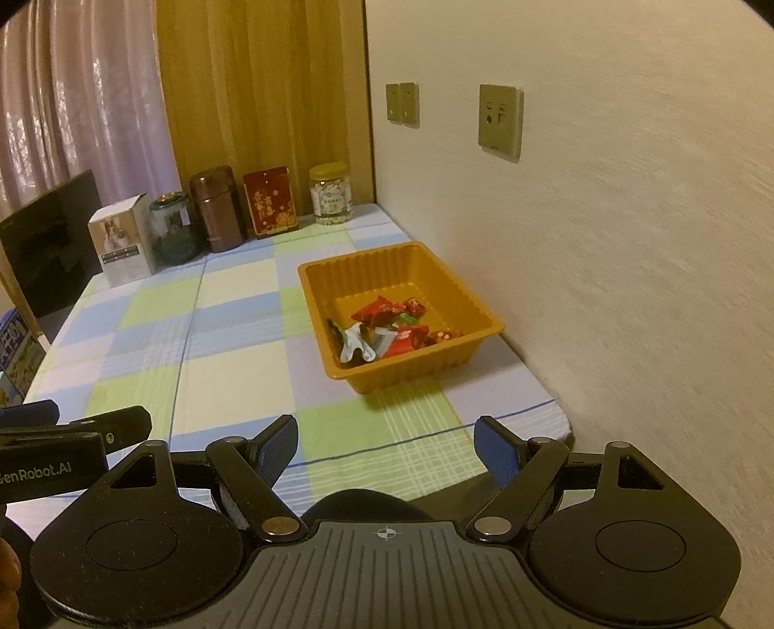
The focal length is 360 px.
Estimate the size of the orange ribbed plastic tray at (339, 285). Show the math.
Physical size ≈ 21.0 cm
Edges: (315, 333), (470, 291)
Apparent size = √((470 - 315)² + (333 - 291)²) = 161 px
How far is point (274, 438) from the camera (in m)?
0.10
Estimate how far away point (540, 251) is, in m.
0.38
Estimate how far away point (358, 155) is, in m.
0.86
